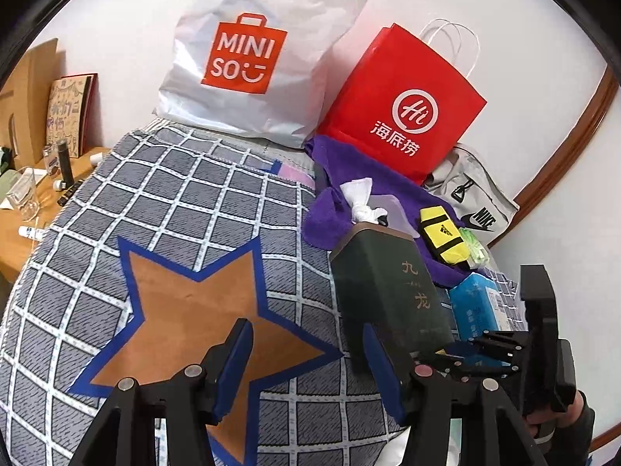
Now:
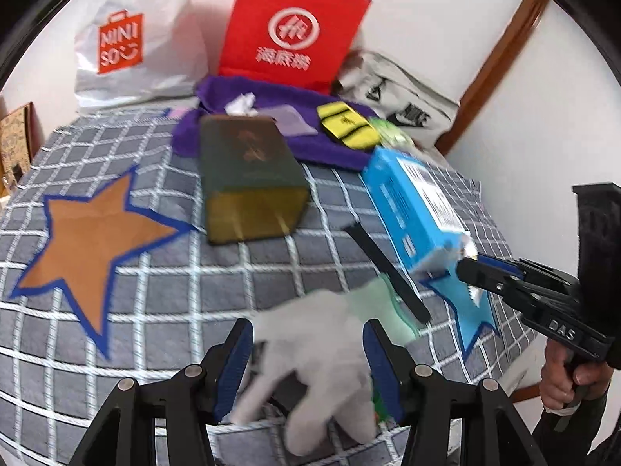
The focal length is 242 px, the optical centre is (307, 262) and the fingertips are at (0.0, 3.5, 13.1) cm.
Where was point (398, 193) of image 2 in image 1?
[481, 322]
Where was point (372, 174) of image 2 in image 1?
[461, 296]
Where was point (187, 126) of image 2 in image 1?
[329, 214]
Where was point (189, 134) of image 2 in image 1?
[330, 226]
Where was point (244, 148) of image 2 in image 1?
[414, 291]
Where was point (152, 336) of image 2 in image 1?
[305, 464]
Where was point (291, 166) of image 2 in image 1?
[444, 317]
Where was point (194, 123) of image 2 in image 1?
[335, 213]
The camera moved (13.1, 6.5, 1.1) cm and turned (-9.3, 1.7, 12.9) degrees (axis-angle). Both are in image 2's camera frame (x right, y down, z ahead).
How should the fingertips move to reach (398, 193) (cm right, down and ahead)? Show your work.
In image 1: (481, 322)
Lens distortion: too large to triangulate
Estimated depth ≈ 25.4 cm
Right of the camera ≈ 10.3 cm
Down from the camera ≈ -7.9 cm
From the fingertips = (right, down, depth) - fingertips = (10.3, -7.9, 25.4) - (0.0, 3.5, 13.1) = (10.3, -11.4, 12.3) cm
Is that point where the fingertips would close? no
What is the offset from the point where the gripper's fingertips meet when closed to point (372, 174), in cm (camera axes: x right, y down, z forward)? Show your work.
In image 1: (461, 296)
Lens distortion: too large to triangulate
Estimated depth ≈ 29.5 cm
Right of the camera ≈ 8.4 cm
Down from the camera ≈ -11.6 cm
From the fingertips = (right, down, depth) - fingertips = (8.4, -11.6, 29.5) - (0.0, 3.5, 13.1) = (8.4, -15.1, 16.4) cm
Is that point where the fingertips would close? no
